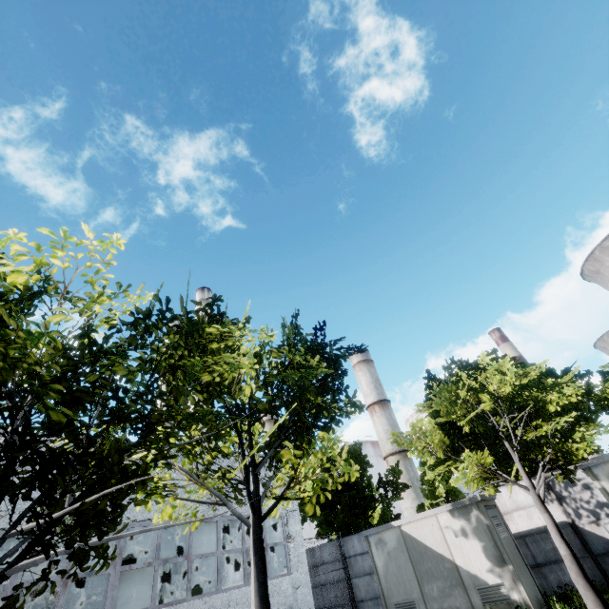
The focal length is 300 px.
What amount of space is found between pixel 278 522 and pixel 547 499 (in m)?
13.1

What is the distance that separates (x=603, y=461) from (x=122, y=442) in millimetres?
13820

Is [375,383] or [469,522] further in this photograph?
[375,383]

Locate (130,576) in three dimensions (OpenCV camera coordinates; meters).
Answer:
(-13.72, 21.47, 24.06)

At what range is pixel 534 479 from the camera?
13516mm

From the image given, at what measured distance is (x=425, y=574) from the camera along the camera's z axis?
11.7 metres

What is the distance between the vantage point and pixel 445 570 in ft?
37.3

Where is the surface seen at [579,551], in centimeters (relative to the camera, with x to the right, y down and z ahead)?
(1071, 963, 1188)

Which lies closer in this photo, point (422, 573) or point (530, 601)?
point (530, 601)

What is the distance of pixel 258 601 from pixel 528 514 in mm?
12686

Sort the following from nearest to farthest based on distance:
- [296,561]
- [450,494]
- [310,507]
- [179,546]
[310,507] → [296,561] → [179,546] → [450,494]

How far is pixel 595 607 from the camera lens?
8312 mm

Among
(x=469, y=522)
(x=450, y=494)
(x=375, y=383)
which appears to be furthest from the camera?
(x=375, y=383)

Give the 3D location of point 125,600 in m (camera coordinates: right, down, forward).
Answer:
(-10.32, 17.05, 17.52)

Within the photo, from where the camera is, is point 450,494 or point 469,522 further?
point 450,494

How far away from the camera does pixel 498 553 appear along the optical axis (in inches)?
418

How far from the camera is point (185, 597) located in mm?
11781

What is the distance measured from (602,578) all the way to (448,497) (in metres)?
11.8

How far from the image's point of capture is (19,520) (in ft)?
13.9

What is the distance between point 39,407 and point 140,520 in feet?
32.6

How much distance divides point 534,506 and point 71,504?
16971 mm

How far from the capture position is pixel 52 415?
4133 millimetres

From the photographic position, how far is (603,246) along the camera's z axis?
2672 inches
